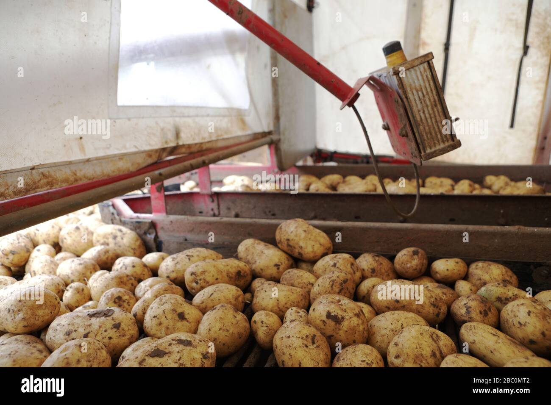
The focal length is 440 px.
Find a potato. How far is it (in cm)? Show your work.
Position in the image: (173, 353)
Edges: (119, 362), (214, 350)
Span in the image = sqrt((214 - 119)^2 + (362 - 350)^2) = 96 px
Real span: about 10.7 cm
Distance = focal length * real span / span in the image = 440 * 10.7 / 96 = 49.0 cm
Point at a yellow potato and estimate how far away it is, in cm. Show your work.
Position in the image: (79, 355)
Edges: (42, 364), (108, 353)
Span in the image = sqrt((108 - 42)^2 + (364 - 353)^2) = 67 px
Real span: about 7.4 cm
Distance = focal length * real span / span in the image = 440 * 7.4 / 67 = 48.6 cm
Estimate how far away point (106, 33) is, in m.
0.635
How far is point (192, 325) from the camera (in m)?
0.583
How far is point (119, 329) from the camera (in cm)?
56.3
